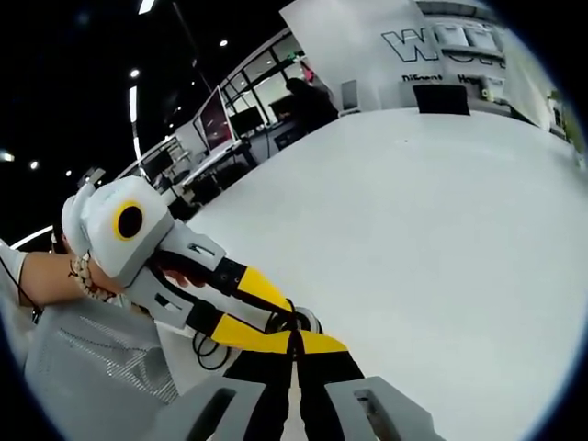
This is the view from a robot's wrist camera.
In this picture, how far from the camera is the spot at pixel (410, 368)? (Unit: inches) ~3.5 inches.
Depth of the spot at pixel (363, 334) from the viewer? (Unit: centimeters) ~12.5 centimeters.
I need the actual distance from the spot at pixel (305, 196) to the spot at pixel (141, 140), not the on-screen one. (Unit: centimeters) ~507.3 centimeters.
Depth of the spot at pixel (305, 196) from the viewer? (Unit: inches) ~12.9 inches.
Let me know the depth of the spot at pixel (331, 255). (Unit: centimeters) ~20.1 centimeters.
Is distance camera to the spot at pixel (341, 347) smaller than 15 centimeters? Yes.
